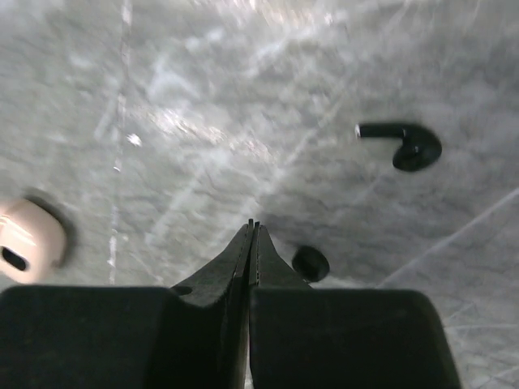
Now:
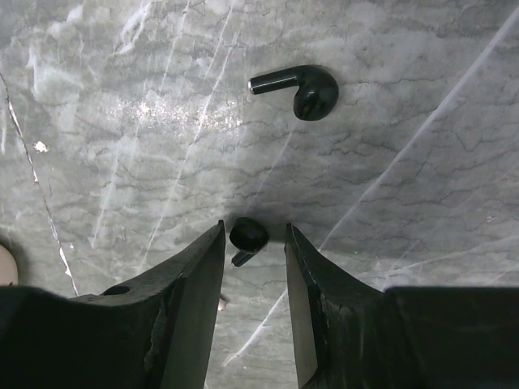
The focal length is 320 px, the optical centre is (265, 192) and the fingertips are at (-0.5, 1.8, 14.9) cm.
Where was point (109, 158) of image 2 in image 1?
[196, 164]
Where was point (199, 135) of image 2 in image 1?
[290, 162]
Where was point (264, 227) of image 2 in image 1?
[326, 259]
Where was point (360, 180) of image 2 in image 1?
[431, 235]
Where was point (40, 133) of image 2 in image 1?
[139, 127]
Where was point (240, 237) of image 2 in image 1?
[302, 264]
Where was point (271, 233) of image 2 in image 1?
[331, 267]
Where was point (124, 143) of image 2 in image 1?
[216, 153]
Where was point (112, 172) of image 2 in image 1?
[194, 177]
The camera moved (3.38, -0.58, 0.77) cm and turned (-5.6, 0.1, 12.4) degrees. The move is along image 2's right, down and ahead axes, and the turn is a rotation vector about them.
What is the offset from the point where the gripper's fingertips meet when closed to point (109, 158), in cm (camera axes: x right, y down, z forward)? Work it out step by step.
Match in image 1: (196, 164)
Lens distortion: small
Without the rotation = (196, 164) rotated by (5.6, -0.1, -12.4) degrees = (187, 148)
Parallax in x = 187 − 109 = 78 px
Pixels from centre = 187 − 265 = -78 px
Depth = (focal length × move right − pixels from centre × move ahead) / parallax = (320 × 3.38 − (-78) × 0.77) / 78 = (1081.6 − (-60.06)) / 78 = 1141.66 / 78 = 14.6 cm
Right of the camera = (x − centre x) × depth / focal length = (109 − 265) × 14.6 / 320 = -7.1 cm
Down from the camera = (y − centre y) × depth / focal length = (158 − 192) × 14.6 / 320 = -1.6 cm
From the fingertips = (right, down, depth) − fingertips = (-7.1, -1.6, 14.6) − (-0.5, 1.8, 14.9) = (-6.6, -3.4, -0.3) cm
Between the fingers? no
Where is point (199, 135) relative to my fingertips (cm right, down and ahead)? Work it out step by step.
Match in image 1: (290, 162)
Lens distortion: small
Without the rotation = (290, 162) rotated by (5.6, -0.1, -12.4) degrees = (279, 126)
Parallax in x = 279 − 199 = 80 px
Pixels from centre = 279 − 265 = 14 px
Depth = (focal length × move right − pixels from centre × move ahead) / parallax = (320 × 3.38 − 14 × 0.77) / 80 = (1081.6 − 10.78) / 80 = 1070.82 / 80 = 13.4 cm
Right of the camera = (x − centre x) × depth / focal length = (199 − 265) × 13.4 / 320 = -2.8 cm
Down from the camera = (y − centre y) × depth / focal length = (135 − 192) × 13.4 / 320 = -2.4 cm
From the fingertips = (right, down, depth) − fingertips = (-2.8, -2.4, 13.4) − (-0.5, 1.8, 14.9) = (-2.3, -4.2, -1.5) cm
Between the fingers? no
